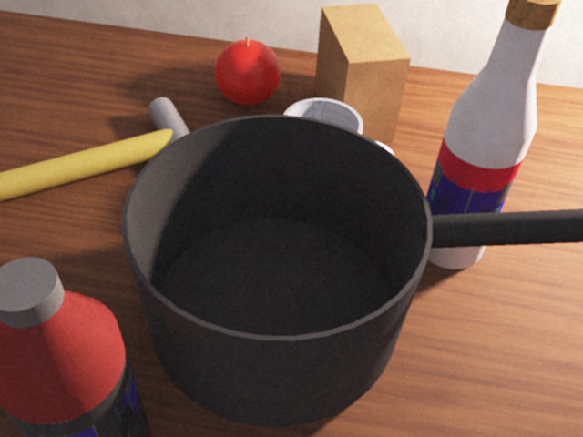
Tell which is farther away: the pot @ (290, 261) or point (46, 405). The pot @ (290, 261) lies farther out.
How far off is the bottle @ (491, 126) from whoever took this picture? Its depth is about 40.1 cm.
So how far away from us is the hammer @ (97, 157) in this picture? That's 54.9 cm.
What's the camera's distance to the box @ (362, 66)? Roughly 54.3 cm from the viewpoint.
